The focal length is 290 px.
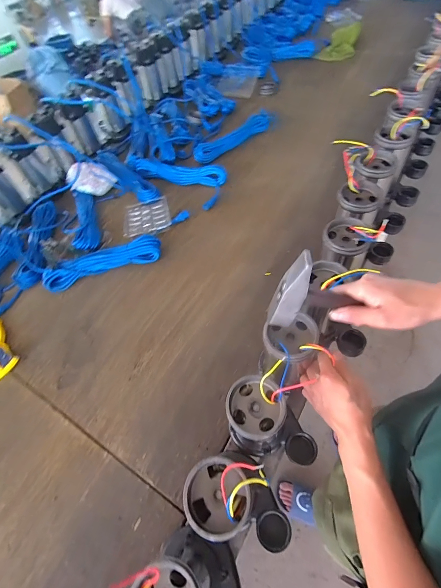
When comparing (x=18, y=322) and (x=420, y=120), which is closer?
(x=420, y=120)

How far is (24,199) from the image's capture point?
1.052 metres

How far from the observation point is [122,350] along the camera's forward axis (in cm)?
73.5

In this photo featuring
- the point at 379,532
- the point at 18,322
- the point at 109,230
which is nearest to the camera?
the point at 379,532

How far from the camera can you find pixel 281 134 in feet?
3.767

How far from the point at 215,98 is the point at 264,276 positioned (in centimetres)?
100.7

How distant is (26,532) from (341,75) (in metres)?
2.038

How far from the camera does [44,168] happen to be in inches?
42.41

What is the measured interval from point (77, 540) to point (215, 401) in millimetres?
343

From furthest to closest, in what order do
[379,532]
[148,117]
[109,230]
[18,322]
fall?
1. [148,117]
2. [109,230]
3. [18,322]
4. [379,532]

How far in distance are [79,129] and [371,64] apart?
4.875 feet

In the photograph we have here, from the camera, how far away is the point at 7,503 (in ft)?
1.886

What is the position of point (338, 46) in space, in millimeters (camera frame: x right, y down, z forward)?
(613, -1288, 1501)

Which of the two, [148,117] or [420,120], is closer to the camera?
[420,120]

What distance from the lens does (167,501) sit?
0.537m

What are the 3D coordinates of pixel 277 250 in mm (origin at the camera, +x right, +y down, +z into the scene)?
(169, -128, 850)

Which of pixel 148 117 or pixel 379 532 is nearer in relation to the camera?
pixel 379 532

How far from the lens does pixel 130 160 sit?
1.092m

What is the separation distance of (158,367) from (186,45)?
4.861 feet

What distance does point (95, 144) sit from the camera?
117.9cm

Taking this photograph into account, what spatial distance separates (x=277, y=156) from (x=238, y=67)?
27.68 inches

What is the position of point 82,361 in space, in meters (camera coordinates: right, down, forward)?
(-0.340, 0.166, 0.708)

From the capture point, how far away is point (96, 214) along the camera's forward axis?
3.264ft
